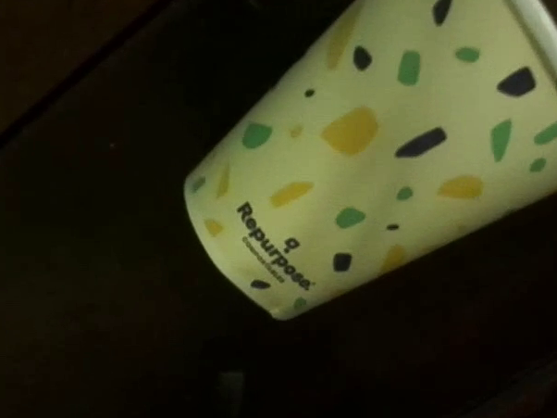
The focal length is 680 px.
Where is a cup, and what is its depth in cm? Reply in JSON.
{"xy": [427, 125], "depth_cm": 17.6}
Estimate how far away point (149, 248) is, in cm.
26.5
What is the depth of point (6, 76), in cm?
22.7
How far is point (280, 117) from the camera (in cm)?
19.5
